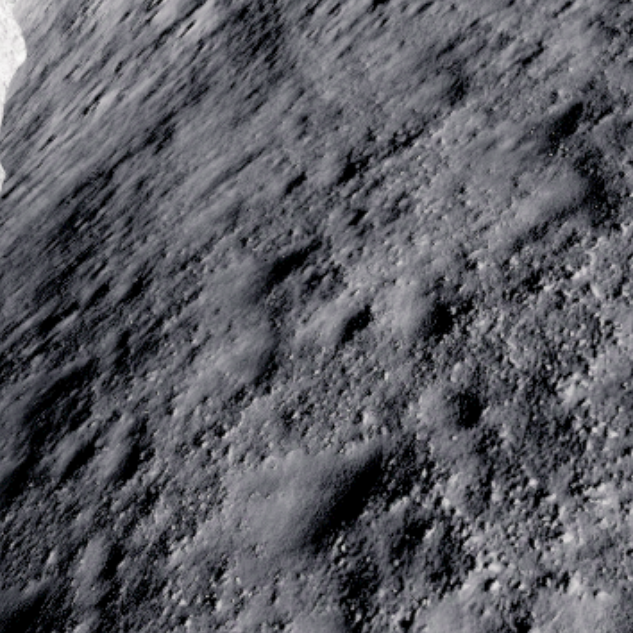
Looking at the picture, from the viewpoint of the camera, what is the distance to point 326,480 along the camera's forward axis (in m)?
5.55

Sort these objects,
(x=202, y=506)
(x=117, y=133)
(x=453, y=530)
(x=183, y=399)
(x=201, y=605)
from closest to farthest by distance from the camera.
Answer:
(x=453, y=530) < (x=201, y=605) < (x=202, y=506) < (x=183, y=399) < (x=117, y=133)

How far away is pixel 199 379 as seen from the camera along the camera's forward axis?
297 inches

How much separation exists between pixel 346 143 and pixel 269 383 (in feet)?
17.5

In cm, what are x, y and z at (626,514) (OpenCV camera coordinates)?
(229, 150, 431)

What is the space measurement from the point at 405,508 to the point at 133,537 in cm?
309

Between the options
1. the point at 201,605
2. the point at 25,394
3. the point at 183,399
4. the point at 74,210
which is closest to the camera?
the point at 201,605

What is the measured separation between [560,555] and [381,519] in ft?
4.77

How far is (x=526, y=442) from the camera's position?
5057mm

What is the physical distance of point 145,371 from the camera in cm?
820

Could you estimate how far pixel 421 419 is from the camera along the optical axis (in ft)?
18.6

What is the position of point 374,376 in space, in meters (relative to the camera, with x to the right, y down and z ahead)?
(0.61, 0.71, 6.34)

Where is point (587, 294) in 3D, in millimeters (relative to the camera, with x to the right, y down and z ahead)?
(2644, -148, 6064)

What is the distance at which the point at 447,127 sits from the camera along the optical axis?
9.60 metres

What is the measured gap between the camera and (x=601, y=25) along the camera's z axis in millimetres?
9886

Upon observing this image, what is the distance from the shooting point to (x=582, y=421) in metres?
5.02

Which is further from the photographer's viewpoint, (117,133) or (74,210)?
(117,133)

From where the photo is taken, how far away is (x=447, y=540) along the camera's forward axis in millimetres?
4630

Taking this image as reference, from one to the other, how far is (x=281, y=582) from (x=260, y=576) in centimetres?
24

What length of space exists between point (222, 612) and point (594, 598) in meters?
3.06

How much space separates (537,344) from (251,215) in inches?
231

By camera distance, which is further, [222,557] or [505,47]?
[505,47]

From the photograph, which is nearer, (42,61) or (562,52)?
(562,52)
